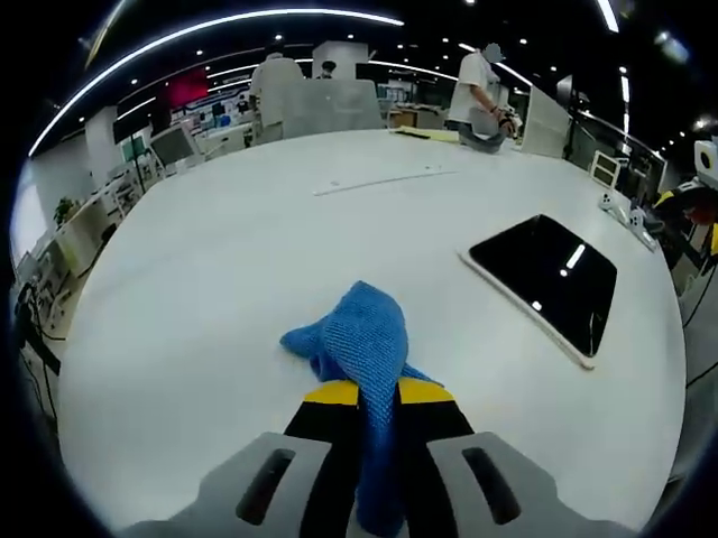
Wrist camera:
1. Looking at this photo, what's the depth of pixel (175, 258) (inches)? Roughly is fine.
~9 in
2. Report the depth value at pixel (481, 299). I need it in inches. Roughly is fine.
~7 in
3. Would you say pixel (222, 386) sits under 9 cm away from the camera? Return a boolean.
false
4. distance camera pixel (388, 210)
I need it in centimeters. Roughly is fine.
~29 cm
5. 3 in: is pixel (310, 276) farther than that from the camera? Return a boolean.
true
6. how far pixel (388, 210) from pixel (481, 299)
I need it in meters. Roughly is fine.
~0.17 m
